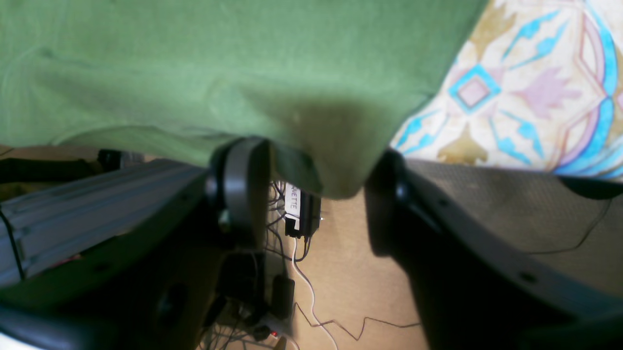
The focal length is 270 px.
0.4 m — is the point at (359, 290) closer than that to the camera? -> No.
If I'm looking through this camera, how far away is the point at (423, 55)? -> 8.9 cm.
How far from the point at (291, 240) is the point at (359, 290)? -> 31.8 cm.
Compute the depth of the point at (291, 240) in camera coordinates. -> 105.1 cm.
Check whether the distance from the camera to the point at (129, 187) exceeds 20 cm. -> Yes.
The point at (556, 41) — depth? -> 8.3 cm.
